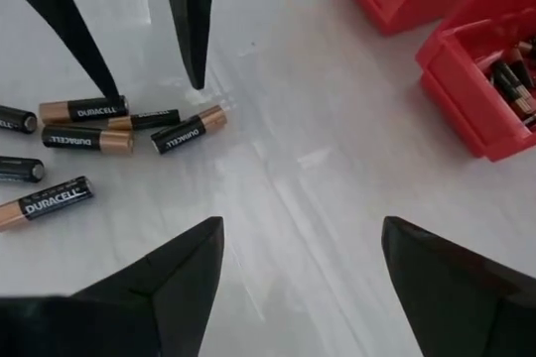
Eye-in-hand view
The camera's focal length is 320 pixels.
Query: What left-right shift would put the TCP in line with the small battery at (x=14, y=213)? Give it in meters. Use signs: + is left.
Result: 0.149
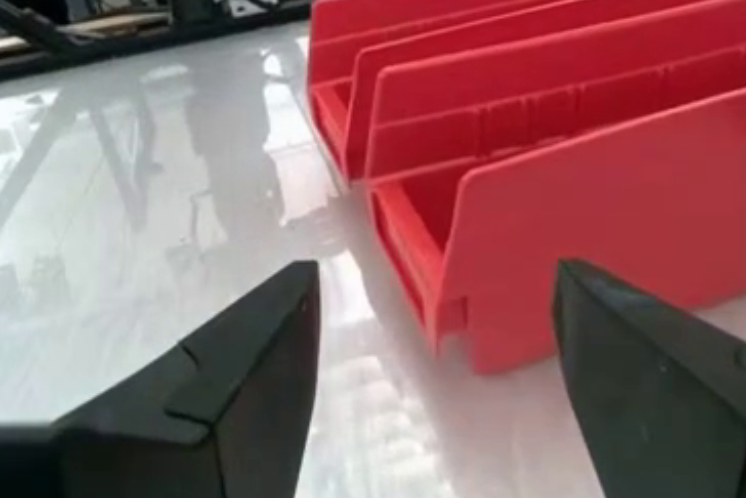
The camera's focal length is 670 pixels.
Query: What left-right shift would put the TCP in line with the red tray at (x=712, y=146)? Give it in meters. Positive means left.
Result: -0.109
